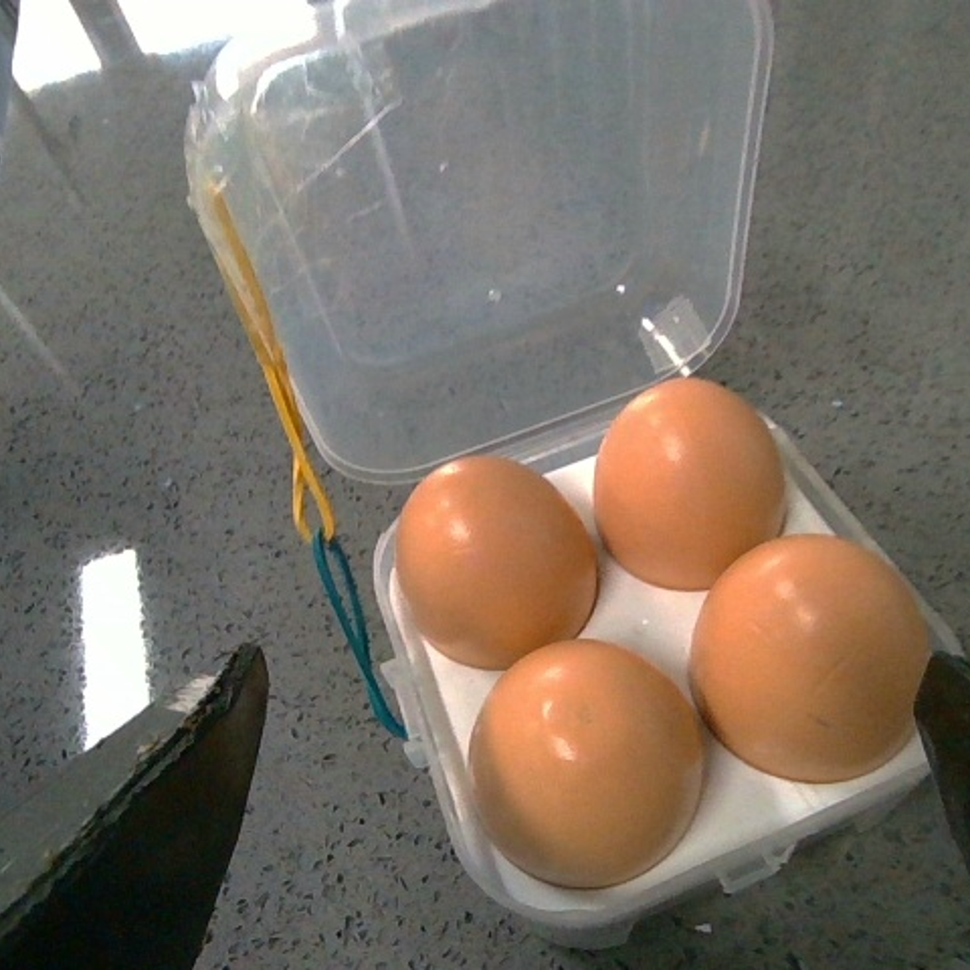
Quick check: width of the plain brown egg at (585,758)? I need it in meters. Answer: ~0.041 m.
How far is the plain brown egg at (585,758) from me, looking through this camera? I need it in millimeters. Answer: ~131 mm.
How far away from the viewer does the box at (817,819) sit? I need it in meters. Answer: ~0.141 m.
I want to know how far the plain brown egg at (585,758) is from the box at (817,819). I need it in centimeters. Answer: ~4.6 cm.
